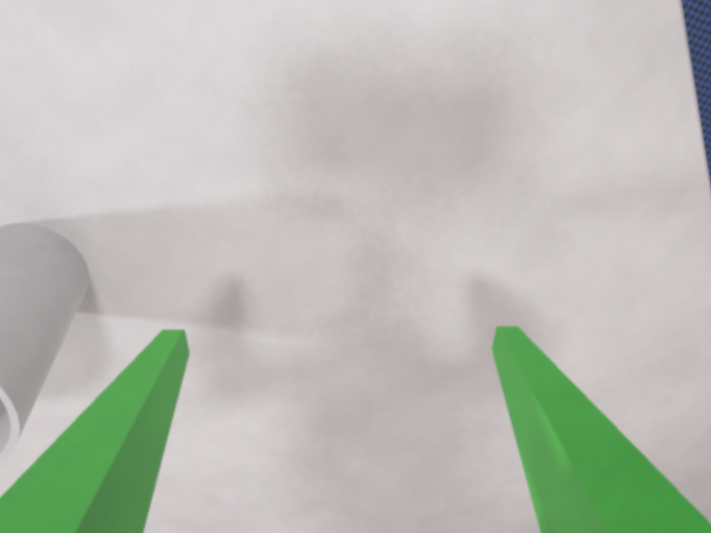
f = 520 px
Which one's further back, the spot at 305,335 or the spot at 331,0? the spot at 305,335
How far away from the viewer does the cup @ 1,337 sit? No need to be exact. 19 cm
Camera distance of the spot at 328,282? No need to be exact. 28 cm
camera-to-spot at 457,165 minus camera-to-spot at 506,8? No need to be exact. 4 cm
Please tell me the depth of the spot at 357,81 as seen from the camera. No need to be exact. 22 cm
